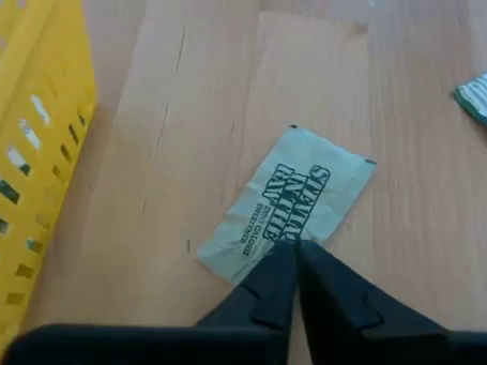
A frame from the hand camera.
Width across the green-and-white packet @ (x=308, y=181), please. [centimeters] 3.2
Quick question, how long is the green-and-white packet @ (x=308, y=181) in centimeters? 6.1
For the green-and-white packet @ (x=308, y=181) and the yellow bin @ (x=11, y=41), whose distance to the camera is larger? green-and-white packet
